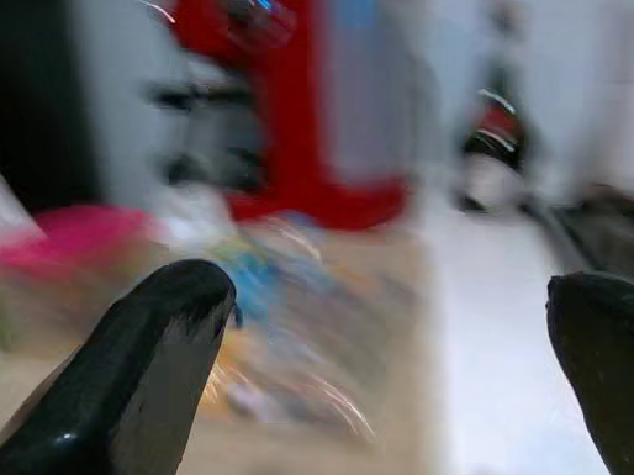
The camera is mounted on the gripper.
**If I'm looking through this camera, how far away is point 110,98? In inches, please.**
Maybe 33.8 inches.

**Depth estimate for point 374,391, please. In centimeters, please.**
It's about 22.9 centimeters away.

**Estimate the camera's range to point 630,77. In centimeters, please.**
Looks like 40.3 centimeters.

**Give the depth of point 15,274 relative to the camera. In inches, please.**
Maybe 10.5 inches.

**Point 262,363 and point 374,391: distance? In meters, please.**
That's roughly 0.053 meters.

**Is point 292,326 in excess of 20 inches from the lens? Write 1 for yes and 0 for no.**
0

